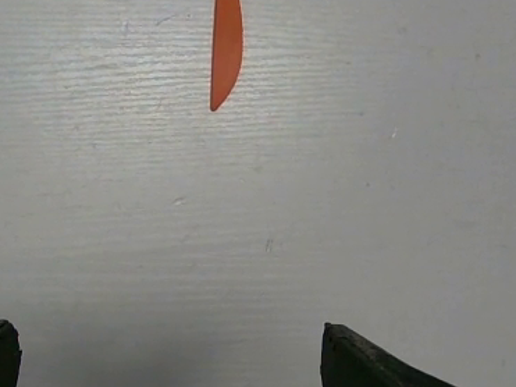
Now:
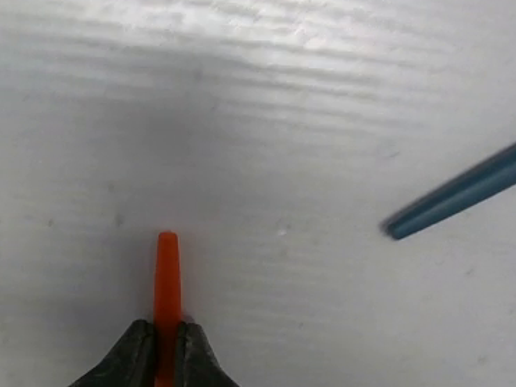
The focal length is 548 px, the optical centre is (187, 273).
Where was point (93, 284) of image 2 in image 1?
out of view
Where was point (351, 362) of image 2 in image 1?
out of view
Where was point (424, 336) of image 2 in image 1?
out of view
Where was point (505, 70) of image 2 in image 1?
out of view
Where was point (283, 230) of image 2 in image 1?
out of view
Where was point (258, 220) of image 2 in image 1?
out of view
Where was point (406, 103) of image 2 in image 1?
out of view
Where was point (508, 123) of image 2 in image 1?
out of view
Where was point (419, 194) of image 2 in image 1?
out of view
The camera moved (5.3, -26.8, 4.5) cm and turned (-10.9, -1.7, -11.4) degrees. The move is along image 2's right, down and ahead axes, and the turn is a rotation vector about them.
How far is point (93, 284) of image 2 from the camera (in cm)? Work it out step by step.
Match in image 1: out of view, so can't triangulate
Depth by eye: about 14.2 cm
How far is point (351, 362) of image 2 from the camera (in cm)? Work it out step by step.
Match in image 1: out of view, so can't triangulate
Depth by eye: about 15.1 cm
